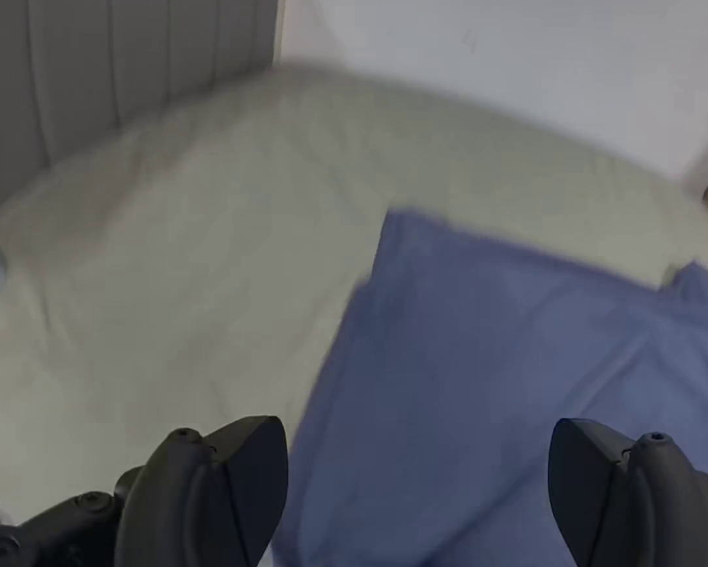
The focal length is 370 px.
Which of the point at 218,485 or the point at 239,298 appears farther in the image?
the point at 239,298

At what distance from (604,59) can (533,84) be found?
0.23 meters

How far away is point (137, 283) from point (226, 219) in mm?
136

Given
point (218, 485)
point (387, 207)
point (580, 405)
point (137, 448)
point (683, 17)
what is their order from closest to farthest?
point (218, 485), point (137, 448), point (580, 405), point (387, 207), point (683, 17)

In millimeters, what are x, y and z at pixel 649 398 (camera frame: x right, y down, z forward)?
(309, 132, 298)

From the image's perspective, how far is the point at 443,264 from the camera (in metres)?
0.42

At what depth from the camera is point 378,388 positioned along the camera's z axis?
303 millimetres

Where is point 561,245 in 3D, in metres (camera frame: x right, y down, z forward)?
(0.300, -0.053, 0.478)

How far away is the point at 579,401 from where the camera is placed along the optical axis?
0.30 metres

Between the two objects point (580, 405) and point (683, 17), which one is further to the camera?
point (683, 17)

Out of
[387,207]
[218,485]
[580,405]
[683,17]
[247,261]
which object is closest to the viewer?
[218,485]

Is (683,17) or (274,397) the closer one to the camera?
(274,397)

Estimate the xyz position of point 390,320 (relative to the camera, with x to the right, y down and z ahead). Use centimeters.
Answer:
(3.5, 3.6, 35.5)

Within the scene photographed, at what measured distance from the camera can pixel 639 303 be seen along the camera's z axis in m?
0.40

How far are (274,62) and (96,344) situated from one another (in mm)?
1023

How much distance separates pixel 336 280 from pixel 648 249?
54.4 centimetres

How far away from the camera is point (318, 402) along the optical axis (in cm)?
29.0

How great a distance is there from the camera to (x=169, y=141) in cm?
57.2

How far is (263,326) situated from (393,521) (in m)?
0.20

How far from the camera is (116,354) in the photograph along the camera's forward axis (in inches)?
11.64

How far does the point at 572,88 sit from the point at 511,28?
0.25 metres

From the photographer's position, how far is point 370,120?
713 millimetres

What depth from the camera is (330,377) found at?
307 mm
